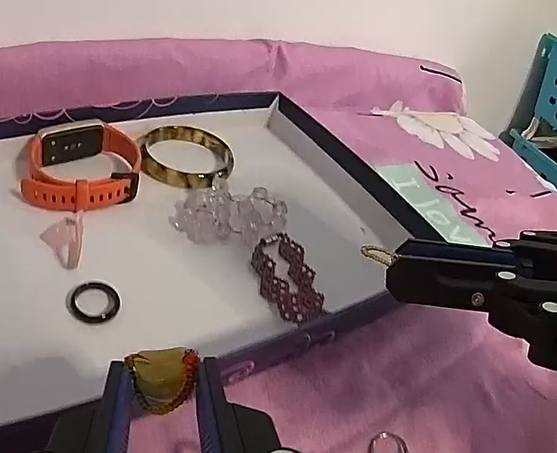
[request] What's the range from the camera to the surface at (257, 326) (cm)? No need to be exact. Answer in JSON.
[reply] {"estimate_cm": 22}
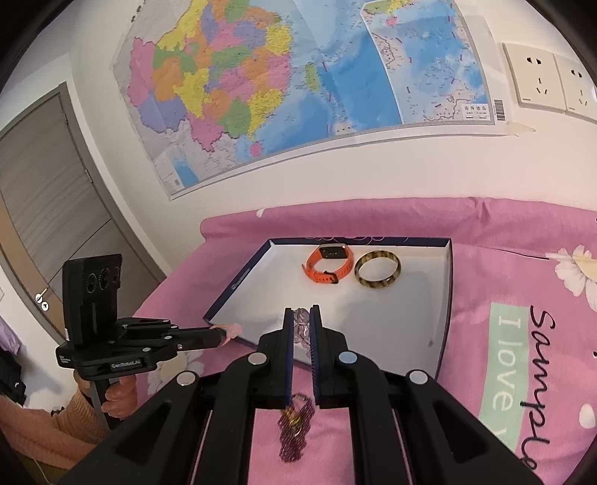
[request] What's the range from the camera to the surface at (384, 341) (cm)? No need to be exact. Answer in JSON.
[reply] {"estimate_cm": 21}
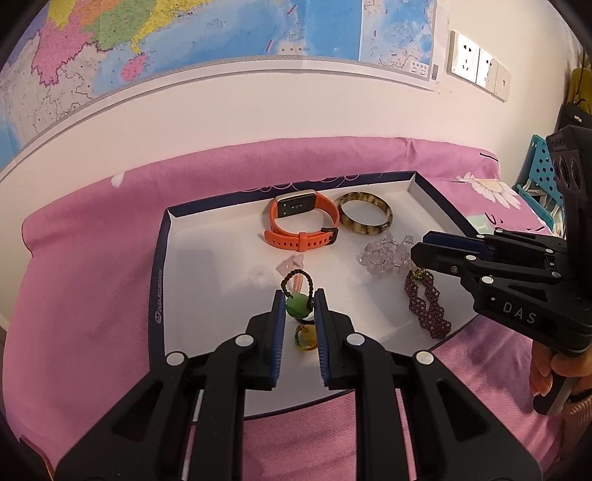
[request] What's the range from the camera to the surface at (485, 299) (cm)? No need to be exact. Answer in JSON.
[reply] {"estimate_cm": 8}
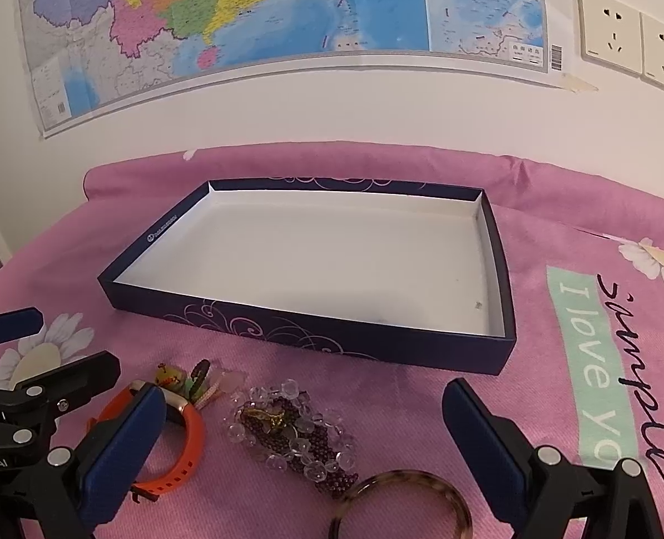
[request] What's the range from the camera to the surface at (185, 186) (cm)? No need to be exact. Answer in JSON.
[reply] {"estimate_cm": 46}
